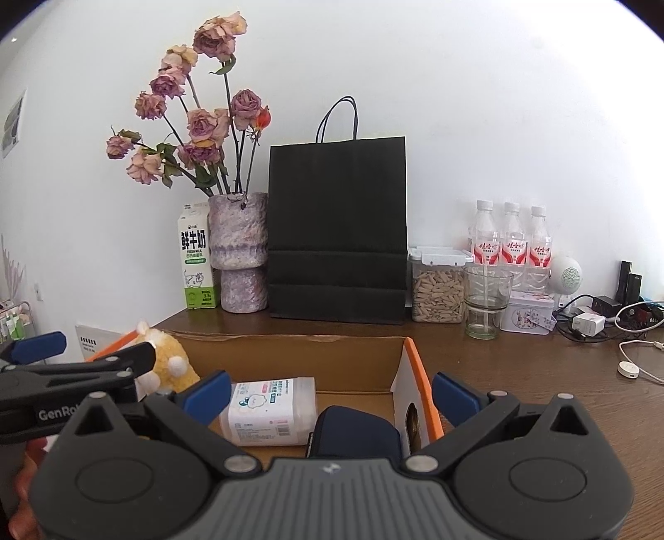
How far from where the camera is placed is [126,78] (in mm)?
623

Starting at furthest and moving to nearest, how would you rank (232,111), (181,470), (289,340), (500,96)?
(500,96) → (232,111) → (289,340) → (181,470)

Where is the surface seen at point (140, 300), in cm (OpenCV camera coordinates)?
(-59.5, 0.0, 82.3)

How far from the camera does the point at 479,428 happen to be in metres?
0.068

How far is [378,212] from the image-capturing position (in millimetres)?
502

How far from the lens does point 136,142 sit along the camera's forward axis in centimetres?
50.1

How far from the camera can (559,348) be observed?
0.404m

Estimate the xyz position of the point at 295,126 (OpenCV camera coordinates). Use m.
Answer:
(-0.080, -0.377, 0.592)

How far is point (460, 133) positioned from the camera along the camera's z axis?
1.728 feet

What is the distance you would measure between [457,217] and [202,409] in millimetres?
604

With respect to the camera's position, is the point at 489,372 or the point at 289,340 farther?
the point at 489,372

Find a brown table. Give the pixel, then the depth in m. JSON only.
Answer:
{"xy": [540, 395], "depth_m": 0.299}

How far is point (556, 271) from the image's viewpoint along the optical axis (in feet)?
1.669

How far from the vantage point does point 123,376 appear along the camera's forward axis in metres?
0.127

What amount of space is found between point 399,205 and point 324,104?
30.3cm

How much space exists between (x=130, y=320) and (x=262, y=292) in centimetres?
57.2

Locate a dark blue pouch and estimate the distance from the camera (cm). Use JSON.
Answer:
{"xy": [352, 431], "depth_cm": 21.9}

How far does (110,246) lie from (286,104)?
70.3 cm

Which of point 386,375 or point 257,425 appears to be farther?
point 386,375
